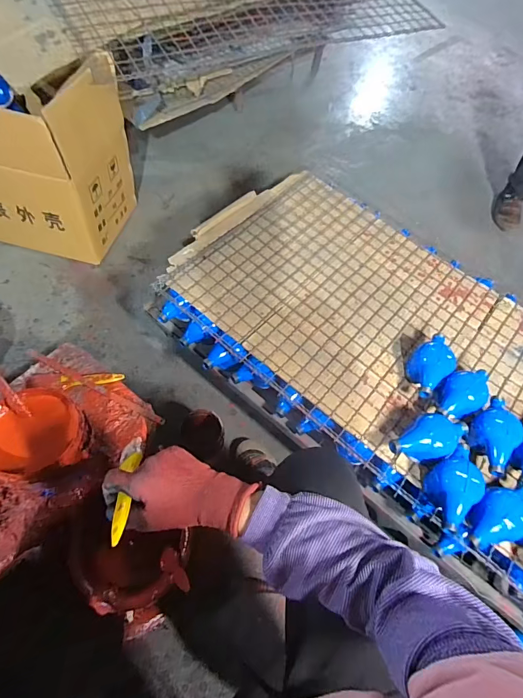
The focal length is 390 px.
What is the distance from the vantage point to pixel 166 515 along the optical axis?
1.351 ft

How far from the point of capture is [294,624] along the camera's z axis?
444 millimetres

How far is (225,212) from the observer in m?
1.090

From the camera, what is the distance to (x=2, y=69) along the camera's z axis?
1.055 m

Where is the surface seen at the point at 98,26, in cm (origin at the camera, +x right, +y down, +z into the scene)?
(-43.8, -87.0, 105.1)

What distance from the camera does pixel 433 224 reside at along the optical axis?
4.751 ft

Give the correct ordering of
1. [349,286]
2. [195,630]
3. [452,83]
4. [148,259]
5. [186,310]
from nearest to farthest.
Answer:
[195,630]
[186,310]
[349,286]
[148,259]
[452,83]

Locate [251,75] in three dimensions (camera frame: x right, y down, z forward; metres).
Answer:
(-0.041, -1.175, 1.677)

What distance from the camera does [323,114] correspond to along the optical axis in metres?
1.915

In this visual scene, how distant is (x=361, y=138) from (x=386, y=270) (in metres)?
1.116

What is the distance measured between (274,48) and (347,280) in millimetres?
1276

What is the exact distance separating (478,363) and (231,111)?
5.372 ft

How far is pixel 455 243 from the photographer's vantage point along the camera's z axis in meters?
1.403

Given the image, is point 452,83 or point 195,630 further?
point 452,83

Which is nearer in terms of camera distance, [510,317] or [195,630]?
[195,630]

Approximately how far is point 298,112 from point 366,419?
1708mm

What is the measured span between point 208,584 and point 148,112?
4.693ft

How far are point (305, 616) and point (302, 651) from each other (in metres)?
0.037

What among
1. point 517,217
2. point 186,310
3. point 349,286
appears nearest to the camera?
point 186,310

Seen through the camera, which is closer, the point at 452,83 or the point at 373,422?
the point at 373,422

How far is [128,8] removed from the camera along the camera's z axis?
1078mm

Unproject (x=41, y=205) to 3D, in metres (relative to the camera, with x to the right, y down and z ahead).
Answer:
(-0.645, -0.422, 1.144)

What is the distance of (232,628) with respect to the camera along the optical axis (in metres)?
0.747
